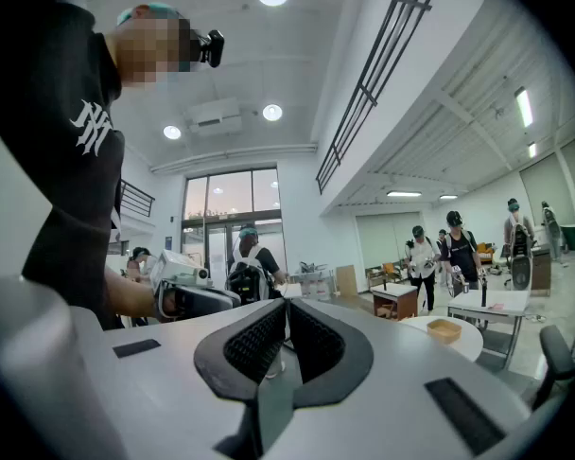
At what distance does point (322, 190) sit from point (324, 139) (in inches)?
59.50

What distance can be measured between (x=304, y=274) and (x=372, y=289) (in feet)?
5.472

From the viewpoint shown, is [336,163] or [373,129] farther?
[336,163]

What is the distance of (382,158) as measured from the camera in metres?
2.104

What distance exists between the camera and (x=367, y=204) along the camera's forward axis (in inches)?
179.62

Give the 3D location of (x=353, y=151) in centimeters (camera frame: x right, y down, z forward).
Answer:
(111.2, -132.5, 212.8)

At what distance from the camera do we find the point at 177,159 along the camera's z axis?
12.875 feet

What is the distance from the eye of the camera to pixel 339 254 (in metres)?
4.165

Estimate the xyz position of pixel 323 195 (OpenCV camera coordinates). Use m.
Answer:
(0.992, -0.943, 3.781)

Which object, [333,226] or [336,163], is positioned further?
[333,226]

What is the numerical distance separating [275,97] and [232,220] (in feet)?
12.235

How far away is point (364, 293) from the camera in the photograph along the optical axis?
148.91 inches

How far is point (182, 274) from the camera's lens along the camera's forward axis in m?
0.211

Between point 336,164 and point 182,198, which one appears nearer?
point 336,164

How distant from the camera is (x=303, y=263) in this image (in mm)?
3460

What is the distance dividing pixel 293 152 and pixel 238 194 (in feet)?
7.660

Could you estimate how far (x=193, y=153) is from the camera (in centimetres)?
400.2

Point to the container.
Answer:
(444, 330)
